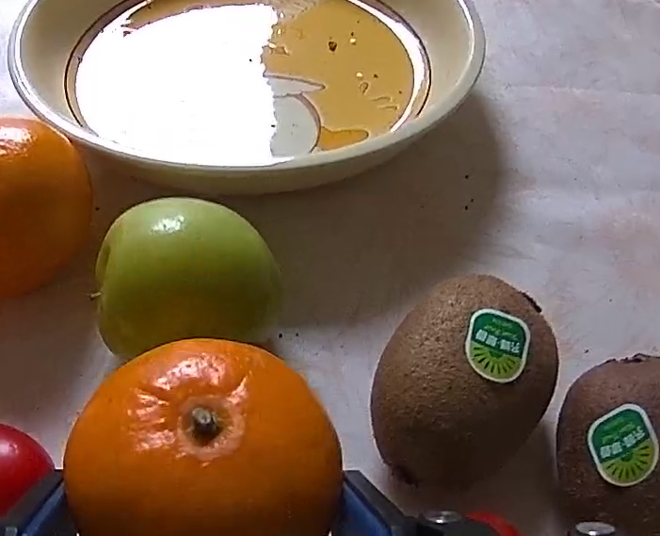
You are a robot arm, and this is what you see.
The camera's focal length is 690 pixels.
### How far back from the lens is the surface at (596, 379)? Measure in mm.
188 mm.

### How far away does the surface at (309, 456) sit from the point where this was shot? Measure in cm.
11.8 cm.

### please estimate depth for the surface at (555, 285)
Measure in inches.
9.7 in.

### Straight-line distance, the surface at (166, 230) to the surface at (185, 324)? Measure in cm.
2.6 cm.

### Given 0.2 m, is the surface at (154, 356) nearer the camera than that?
Yes.

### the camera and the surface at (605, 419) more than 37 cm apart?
No.

